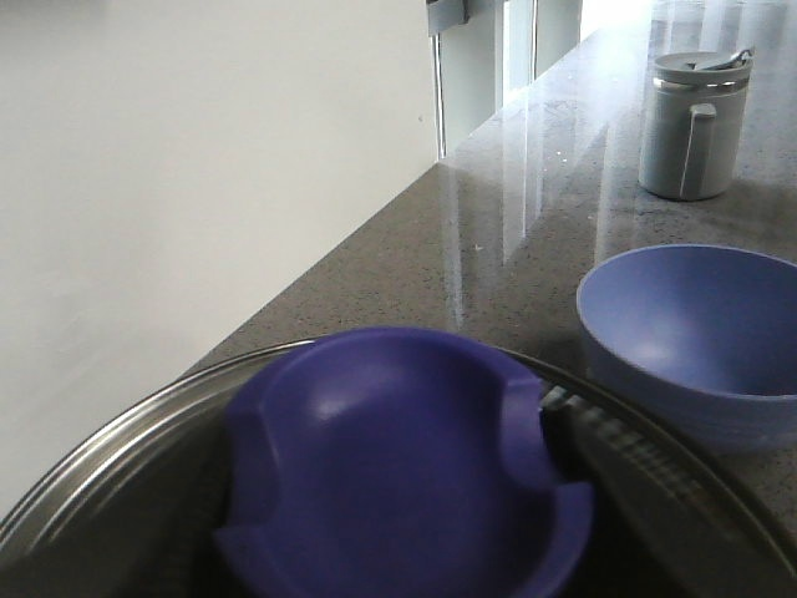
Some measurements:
distance, fingertips to the blue bowl at (394,472): 0.3 in
